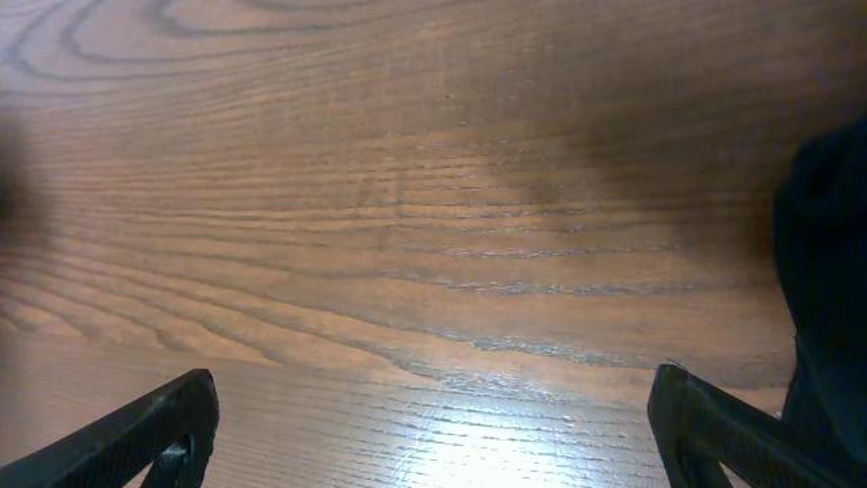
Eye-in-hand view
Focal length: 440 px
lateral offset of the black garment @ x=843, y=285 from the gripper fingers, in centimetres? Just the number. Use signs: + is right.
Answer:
12.8
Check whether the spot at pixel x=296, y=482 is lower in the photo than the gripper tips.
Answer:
yes
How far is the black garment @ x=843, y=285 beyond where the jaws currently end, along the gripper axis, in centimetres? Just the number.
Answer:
4.6
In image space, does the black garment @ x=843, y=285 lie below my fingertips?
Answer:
no
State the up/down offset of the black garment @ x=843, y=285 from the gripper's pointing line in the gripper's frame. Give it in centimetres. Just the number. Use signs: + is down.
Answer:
-0.3
